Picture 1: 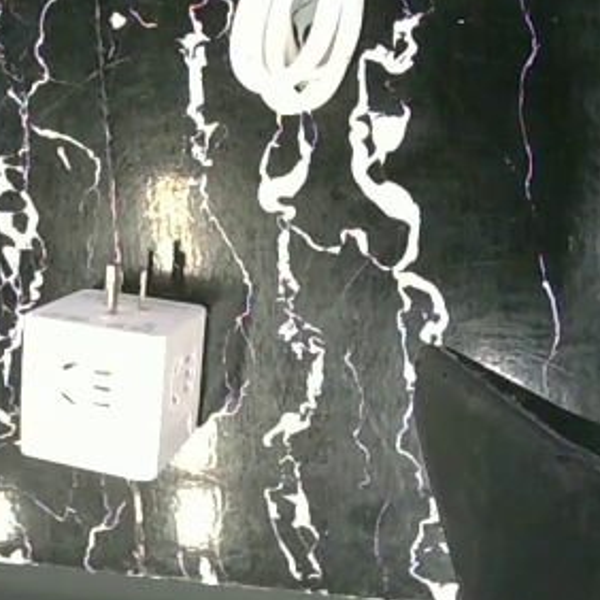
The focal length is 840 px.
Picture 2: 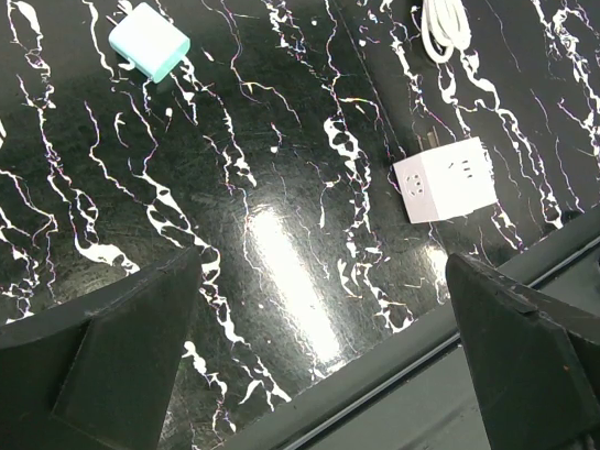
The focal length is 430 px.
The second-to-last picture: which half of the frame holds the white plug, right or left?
left

